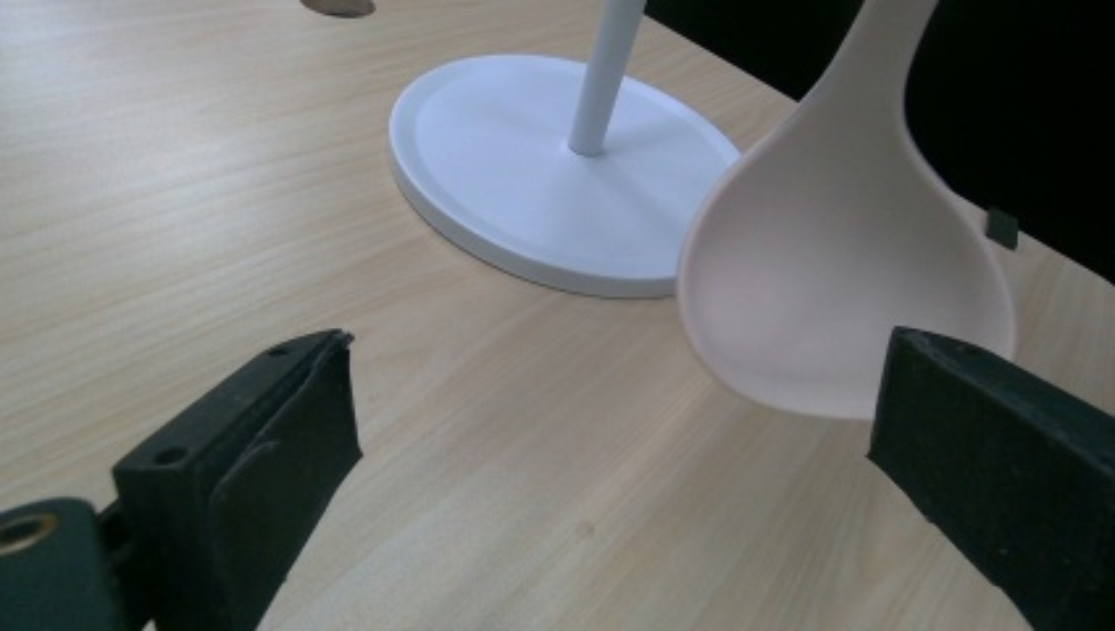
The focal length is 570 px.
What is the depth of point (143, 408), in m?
0.18
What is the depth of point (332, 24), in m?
0.37
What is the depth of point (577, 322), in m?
0.24
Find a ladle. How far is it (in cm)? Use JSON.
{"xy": [837, 248], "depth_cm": 15.9}
